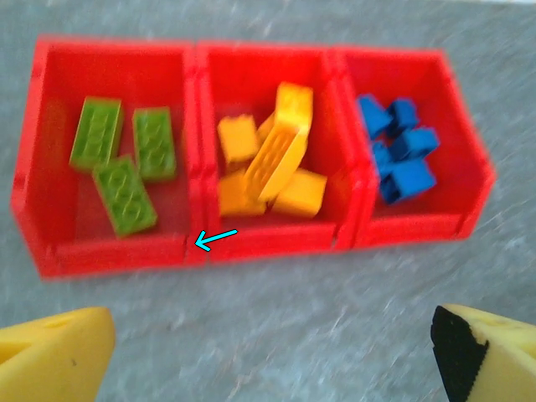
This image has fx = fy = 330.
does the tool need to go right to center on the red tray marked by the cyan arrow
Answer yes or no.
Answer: no
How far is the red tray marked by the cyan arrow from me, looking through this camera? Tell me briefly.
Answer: Its depth is about 24.7 cm.
